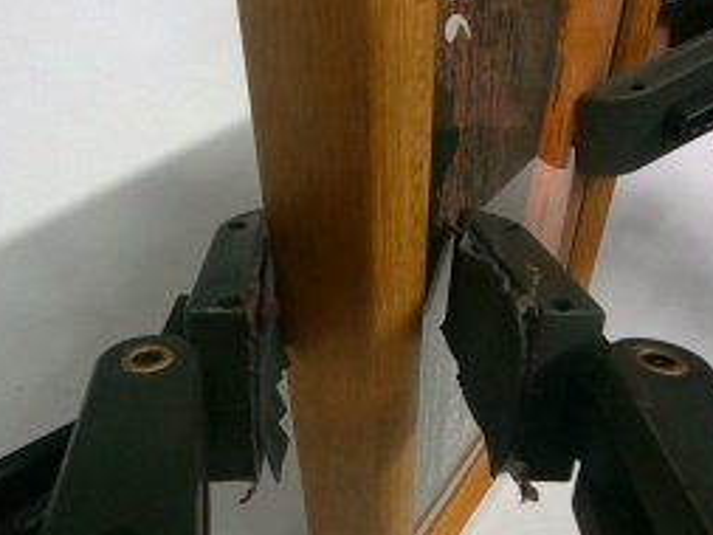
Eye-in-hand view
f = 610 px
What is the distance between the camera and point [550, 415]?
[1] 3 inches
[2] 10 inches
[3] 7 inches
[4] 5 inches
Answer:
1
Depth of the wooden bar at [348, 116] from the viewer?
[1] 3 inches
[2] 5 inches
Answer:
1
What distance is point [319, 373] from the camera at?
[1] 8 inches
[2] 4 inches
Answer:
2
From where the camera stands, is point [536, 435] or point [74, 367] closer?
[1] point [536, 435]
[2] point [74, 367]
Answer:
1
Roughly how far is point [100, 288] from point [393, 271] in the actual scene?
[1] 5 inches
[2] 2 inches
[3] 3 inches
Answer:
1
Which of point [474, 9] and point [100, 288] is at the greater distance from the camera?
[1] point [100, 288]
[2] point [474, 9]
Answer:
1
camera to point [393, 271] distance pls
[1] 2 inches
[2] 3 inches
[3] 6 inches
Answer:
2
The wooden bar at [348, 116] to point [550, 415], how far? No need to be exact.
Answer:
2 inches.
